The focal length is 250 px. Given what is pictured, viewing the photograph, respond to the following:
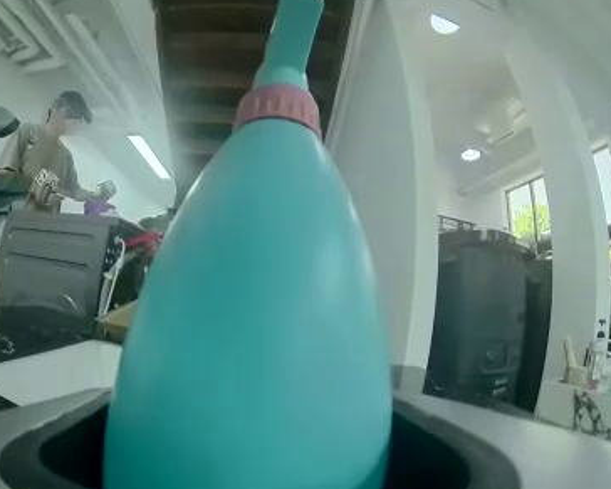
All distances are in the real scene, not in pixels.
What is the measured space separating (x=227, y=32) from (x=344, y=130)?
3.514 feet

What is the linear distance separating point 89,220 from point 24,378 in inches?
24.16

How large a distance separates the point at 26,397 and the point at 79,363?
0.128 m

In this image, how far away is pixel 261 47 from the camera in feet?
4.678

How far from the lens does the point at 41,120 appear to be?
1387 mm

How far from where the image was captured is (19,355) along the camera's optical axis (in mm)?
178

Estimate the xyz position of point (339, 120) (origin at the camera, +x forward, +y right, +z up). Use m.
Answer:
(1.968, 0.297, 0.984)

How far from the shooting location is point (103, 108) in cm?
193.3

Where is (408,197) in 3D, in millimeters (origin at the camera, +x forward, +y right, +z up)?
(941, 384, 174)

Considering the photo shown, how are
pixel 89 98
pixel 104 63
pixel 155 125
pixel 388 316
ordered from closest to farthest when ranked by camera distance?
pixel 388 316
pixel 104 63
pixel 89 98
pixel 155 125

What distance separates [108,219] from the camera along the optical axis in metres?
0.607

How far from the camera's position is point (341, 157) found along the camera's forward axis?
1.914 m

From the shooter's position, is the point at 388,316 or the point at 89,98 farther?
the point at 89,98

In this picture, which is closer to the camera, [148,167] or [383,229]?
[383,229]

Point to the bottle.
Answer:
(254, 348)

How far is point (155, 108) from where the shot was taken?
6.928 ft

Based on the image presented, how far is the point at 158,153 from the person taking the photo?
9.053ft

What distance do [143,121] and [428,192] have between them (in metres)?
2.782
